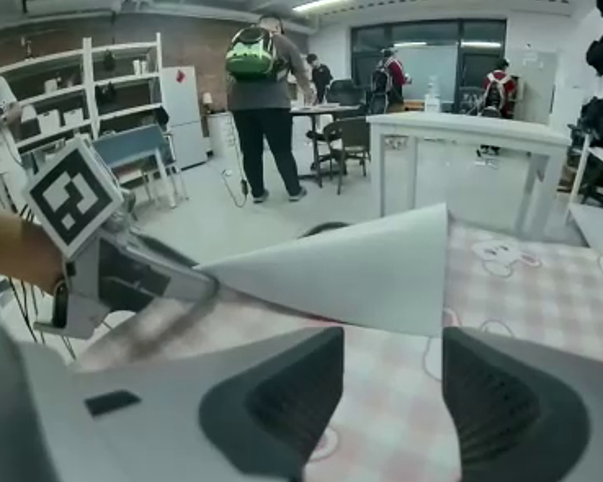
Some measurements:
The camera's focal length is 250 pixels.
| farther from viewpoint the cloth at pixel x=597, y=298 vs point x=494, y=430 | the cloth at pixel x=597, y=298 |
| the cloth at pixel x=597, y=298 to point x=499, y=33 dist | 513 cm |
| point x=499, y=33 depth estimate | 236 cm |
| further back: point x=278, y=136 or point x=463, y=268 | point x=278, y=136 |
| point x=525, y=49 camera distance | 201 cm |
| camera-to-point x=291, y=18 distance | 400 cm |
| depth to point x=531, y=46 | 199 cm |
